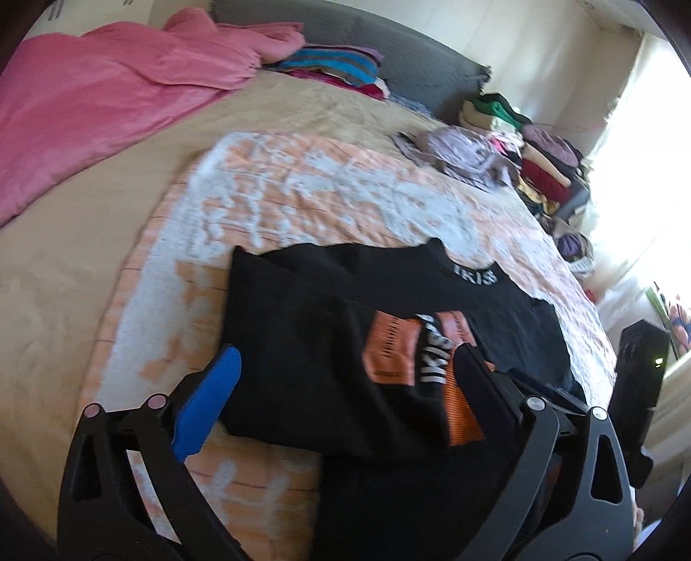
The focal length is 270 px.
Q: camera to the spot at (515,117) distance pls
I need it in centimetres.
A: 130.5 centimetres.
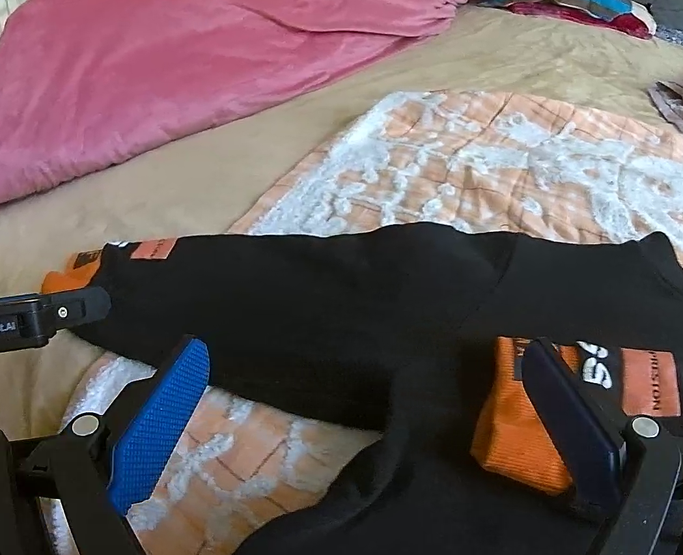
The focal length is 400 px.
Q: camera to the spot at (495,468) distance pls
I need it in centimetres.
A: 15.5 centimetres.
